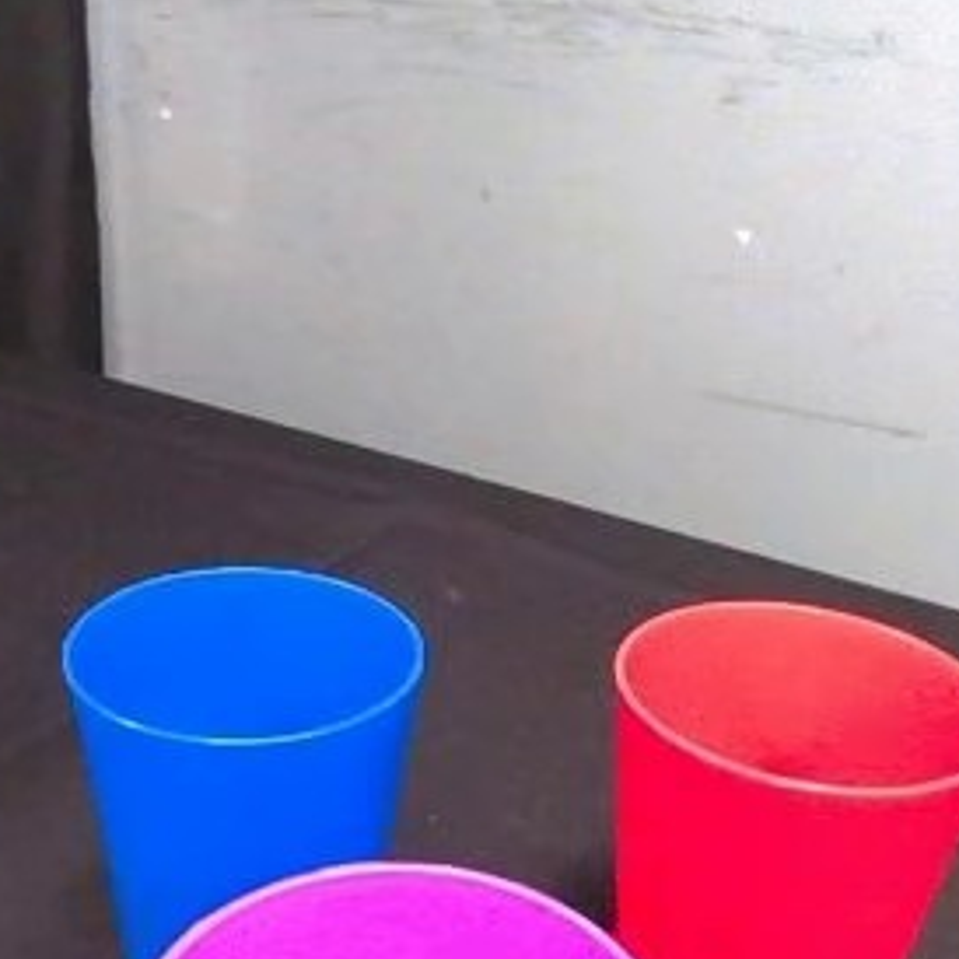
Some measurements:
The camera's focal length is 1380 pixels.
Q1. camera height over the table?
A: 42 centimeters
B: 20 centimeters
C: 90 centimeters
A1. B: 20 centimeters

